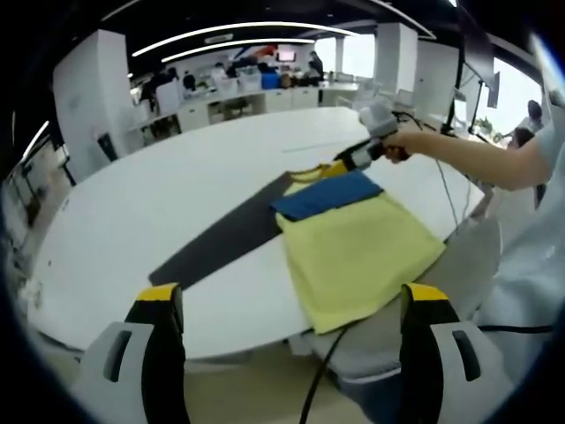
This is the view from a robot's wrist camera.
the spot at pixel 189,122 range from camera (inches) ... 77.7
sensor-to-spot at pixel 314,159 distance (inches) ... 25.3
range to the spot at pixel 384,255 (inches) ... 13.6
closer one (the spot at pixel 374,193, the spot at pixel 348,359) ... spot at pixel 348,359
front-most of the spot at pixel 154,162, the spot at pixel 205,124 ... spot at pixel 154,162
